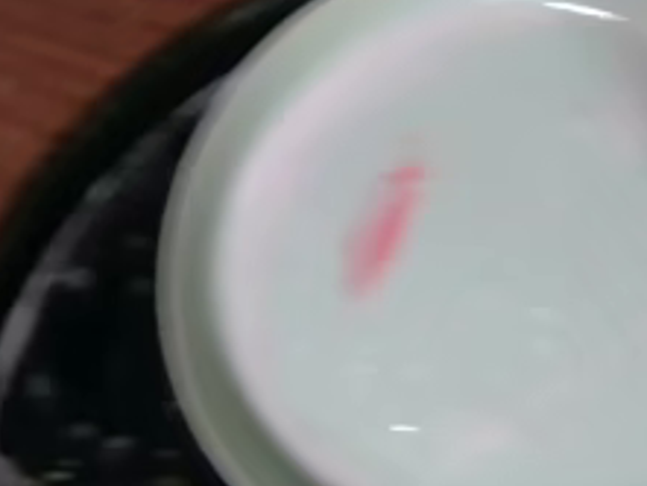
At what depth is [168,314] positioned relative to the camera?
0.979 ft

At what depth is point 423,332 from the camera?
0.950 ft

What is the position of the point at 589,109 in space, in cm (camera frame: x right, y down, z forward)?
(7.4, -3.7, 28.7)

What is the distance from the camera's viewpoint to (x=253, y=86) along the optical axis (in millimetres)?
303

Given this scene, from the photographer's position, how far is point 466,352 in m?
0.285

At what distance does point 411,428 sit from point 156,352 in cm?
8.9

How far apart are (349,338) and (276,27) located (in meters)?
0.101

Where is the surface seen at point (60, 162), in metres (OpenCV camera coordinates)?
(-0.092, -0.028, 0.325)

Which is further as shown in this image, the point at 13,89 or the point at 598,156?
the point at 13,89

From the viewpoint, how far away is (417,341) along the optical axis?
0.289m

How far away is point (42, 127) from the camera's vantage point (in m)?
0.351

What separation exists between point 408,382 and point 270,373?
4.3cm

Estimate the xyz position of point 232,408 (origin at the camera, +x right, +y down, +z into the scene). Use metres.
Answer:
(-0.029, 0.052, 0.295)

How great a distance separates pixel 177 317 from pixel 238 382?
2.8 cm

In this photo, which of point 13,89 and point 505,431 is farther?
point 13,89

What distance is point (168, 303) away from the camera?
0.300m

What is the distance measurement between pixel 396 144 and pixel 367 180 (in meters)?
0.014

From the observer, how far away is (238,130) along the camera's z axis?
30.6 centimetres

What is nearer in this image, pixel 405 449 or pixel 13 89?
pixel 405 449

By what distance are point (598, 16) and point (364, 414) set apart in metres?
0.132

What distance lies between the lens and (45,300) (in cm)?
33.1
